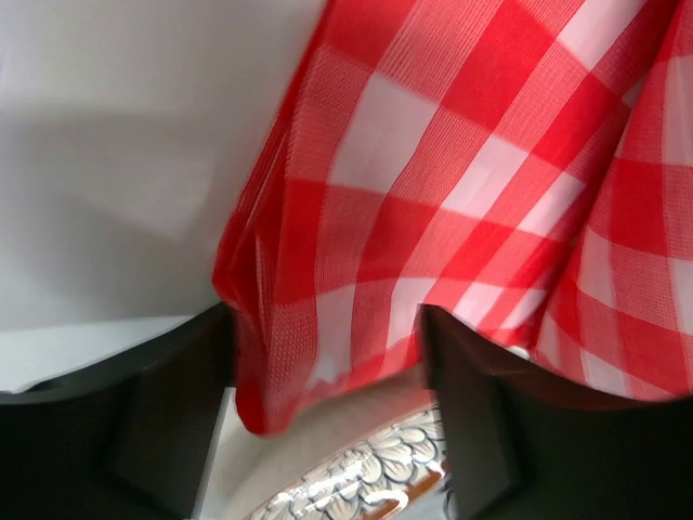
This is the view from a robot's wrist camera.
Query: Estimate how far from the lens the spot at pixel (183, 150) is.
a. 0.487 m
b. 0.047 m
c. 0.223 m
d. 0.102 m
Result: d. 0.102 m
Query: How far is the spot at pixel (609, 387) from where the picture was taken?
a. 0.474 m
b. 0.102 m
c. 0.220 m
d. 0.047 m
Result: c. 0.220 m
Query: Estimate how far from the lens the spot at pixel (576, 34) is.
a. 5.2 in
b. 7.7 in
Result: a. 5.2 in
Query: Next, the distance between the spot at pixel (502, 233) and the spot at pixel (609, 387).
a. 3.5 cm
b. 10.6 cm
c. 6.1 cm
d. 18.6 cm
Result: b. 10.6 cm
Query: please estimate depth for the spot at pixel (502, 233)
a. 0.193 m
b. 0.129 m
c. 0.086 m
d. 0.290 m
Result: a. 0.193 m
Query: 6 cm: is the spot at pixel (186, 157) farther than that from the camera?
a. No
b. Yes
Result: b. Yes
